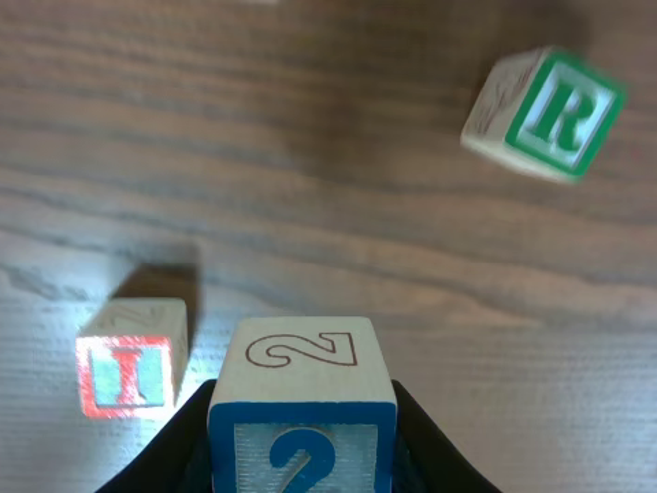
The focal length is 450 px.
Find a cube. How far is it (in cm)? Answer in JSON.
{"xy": [304, 404], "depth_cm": 6.8}
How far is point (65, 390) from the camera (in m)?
0.177
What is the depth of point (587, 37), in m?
0.156
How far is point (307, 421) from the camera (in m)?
0.069
